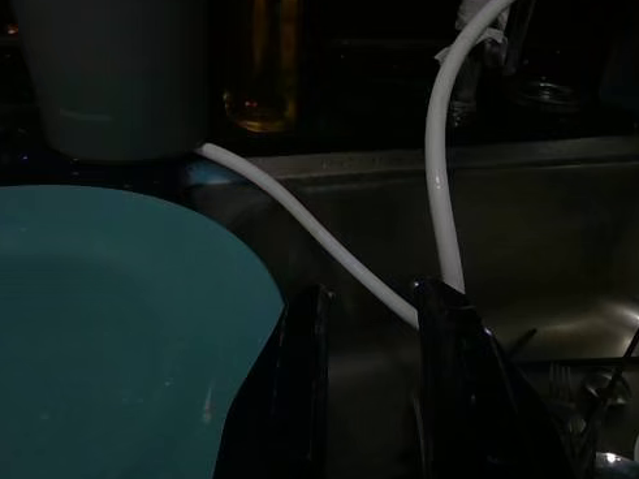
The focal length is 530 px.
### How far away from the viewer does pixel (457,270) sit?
About 0.288 m.

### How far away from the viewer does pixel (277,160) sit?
About 0.402 m.

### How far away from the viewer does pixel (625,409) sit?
About 0.502 m.

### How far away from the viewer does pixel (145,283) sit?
About 0.220 m.

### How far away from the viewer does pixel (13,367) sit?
About 0.179 m.

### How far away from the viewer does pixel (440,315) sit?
About 0.092 m.

